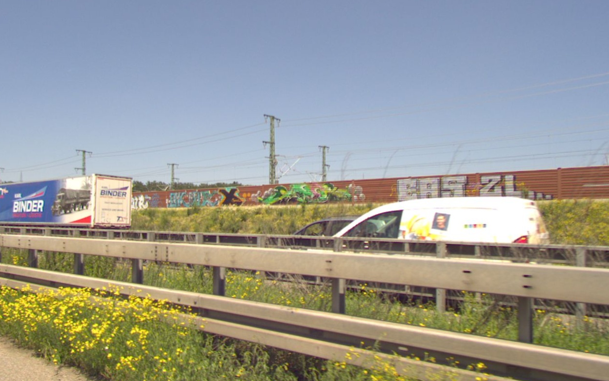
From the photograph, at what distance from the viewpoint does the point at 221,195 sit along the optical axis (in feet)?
168

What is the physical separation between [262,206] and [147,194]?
22.0m

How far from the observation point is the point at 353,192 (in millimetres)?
42329

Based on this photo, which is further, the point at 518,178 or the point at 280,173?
the point at 280,173

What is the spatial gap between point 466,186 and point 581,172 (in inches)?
273

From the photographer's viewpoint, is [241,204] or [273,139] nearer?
[241,204]

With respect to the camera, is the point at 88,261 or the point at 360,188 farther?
the point at 360,188

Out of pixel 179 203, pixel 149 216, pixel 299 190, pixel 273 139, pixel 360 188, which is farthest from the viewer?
pixel 273 139

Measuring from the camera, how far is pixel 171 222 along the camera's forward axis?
164ft

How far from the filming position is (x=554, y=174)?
3414 cm

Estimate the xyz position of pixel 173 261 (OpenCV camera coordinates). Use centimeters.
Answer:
(-513, 267, 1848)

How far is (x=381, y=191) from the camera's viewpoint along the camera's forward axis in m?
40.9

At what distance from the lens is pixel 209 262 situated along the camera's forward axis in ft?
59.6

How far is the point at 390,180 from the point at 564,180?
11849mm

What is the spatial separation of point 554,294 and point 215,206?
164 feet

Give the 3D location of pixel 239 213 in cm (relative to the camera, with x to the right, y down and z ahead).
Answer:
(-641, 215, 4675)

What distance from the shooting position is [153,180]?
27.0 m

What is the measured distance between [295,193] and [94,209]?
22664mm

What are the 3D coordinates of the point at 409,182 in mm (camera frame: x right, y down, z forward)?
(8123, -564, 39589)

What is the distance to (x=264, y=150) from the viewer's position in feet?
191

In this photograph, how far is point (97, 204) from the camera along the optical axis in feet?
84.5

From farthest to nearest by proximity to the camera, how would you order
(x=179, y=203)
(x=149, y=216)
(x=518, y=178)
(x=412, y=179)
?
(x=179, y=203) → (x=412, y=179) → (x=518, y=178) → (x=149, y=216)

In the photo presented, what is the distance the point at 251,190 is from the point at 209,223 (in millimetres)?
5938
